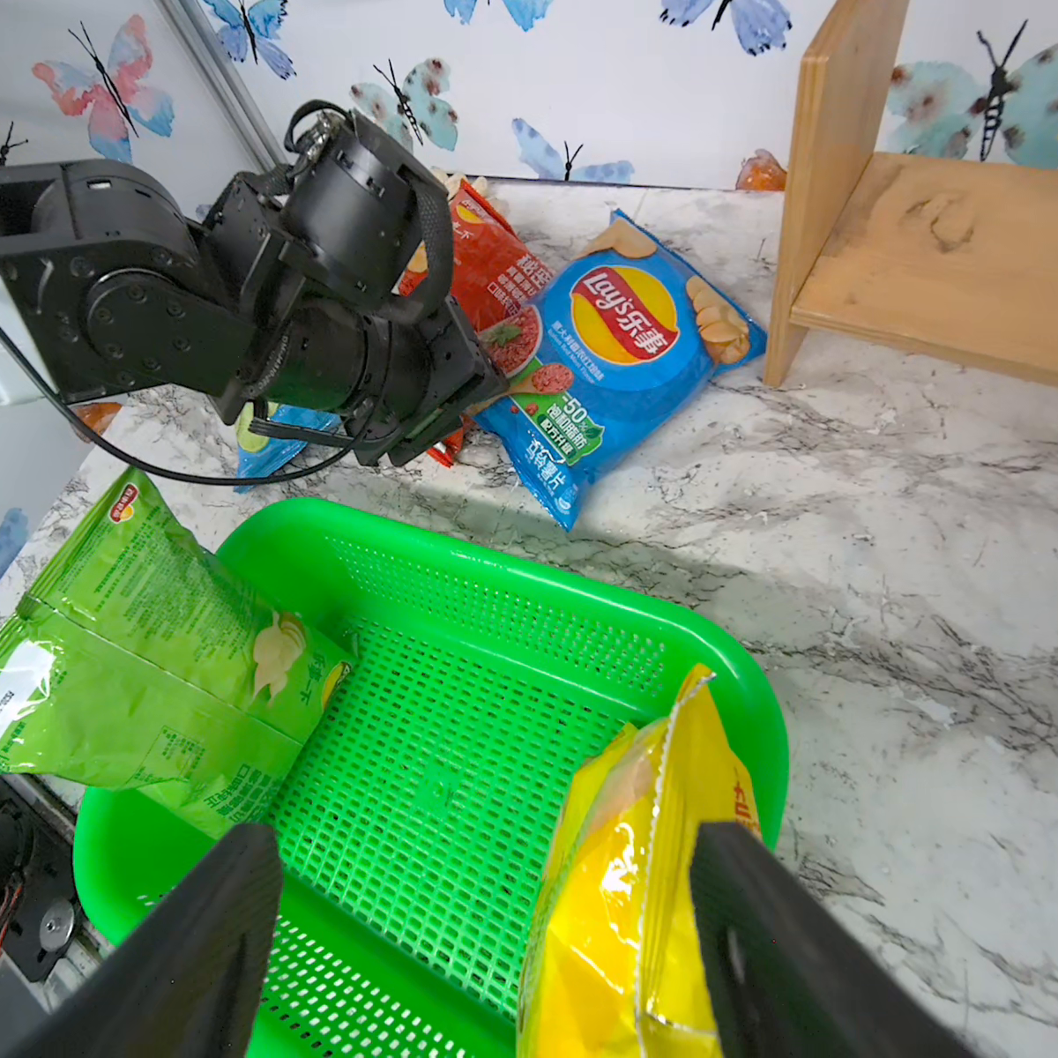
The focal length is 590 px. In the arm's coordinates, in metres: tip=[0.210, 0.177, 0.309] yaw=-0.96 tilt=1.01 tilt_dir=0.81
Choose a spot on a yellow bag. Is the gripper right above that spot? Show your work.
Yellow bag: at (614, 997)
Going straight down, the gripper lands at: (576, 877)
Gap right in the image ≈ 0.009 m
Gap up in the image ≈ -0.028 m
Image right, in the arm's axes = (cos(yaw), sin(yaw)) = (cos(-0.96), sin(-0.96)) = (0.574, -0.819)
Image up, in the arm's axes = (-sin(yaw), cos(yaw)) = (0.819, 0.574)
Move = gap right * image right + gap up * image up = 0.009 * (0.574, -0.819) + (-0.028) * (0.819, 0.574) = (-0.018, -0.023) m
New position = tip + move = (0.210, 0.177) + (-0.018, -0.023) = (0.192, 0.154) m
Distance to move = sqrt((-0.018)^2 + (-0.023)^2) = 0.029 m
Lined up (within 0.02 m)? 0.029 >= 0.02, so no
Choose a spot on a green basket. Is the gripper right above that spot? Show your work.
Green basket: at (514, 659)
Going straight down, the gripper lands at: (576, 877)
Gap right in the image ≈ -0.060 m
Gap up in the image ≈ 0.129 m
Image right, in the arm's axes = (cos(yaw), sin(yaw)) = (cos(-0.96), sin(-0.96)) = (0.574, -0.819)
Image up, in the arm's axes = (-sin(yaw), cos(yaw)) = (0.819, 0.574)
Move = gap right * image right + gap up * image up = -0.060 * (0.574, -0.819) + 0.129 * (0.819, 0.574) = (0.071, 0.123) m
New position = tip + move = (0.210, 0.177) + (0.071, 0.123) = (0.281, 0.300) m
Distance to move = sqrt(0.071^2 + 0.123^2) = 0.142 m
Lined up (within 0.02 m)? 0.142 >= 0.02, so no
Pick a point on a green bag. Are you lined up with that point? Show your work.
Green bag: at (144, 677)
Going straight down, the gripper lands at: (576, 877)
Gap right in the image ≈ -0.234 m
Gap up in the image ≈ 0.088 m
Image right, in the arm's axes = (cos(yaw), sin(yaw)) = (cos(-0.96), sin(-0.96)) = (0.574, -0.819)
Image up, in the arm's axes = (-sin(yaw), cos(yaw)) = (0.819, 0.574)
Move = gap right * image right + gap up * image up = -0.234 * (0.574, -0.819) + 0.088 * (0.819, 0.574) = (-0.062, 0.242) m
New position = tip + move = (0.210, 0.177) + (-0.062, 0.242) = (0.148, 0.419) m
Distance to move = sqrt((-0.062)^2 + 0.242^2) = 0.250 m
Lined up (within 0.02 m)? 0.250 >= 0.02, so no
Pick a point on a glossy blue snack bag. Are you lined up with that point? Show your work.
Glossy blue snack bag: at (608, 354)
Going straight down, the gripper lands at: (576, 877)
Gap right in the image ≈ 0.030 m
Gap up in the image ≈ 0.312 m
Image right, in the arm's axes = (cos(yaw), sin(yaw)) = (cos(-0.96), sin(-0.96)) = (0.574, -0.819)
Image up, in the arm's axes = (-sin(yaw), cos(yaw)) = (0.819, 0.574)
Move = gap right * image right + gap up * image up = 0.030 * (0.574, -0.819) + 0.312 * (0.819, 0.574) = (0.273, 0.155) m
New position = tip + move = (0.210, 0.177) + (0.273, 0.155) = (0.483, 0.332) m
Distance to move = sqrt(0.273^2 + 0.155^2) = 0.314 m
Lined up (within 0.02 m)? 0.314 >= 0.02, so no
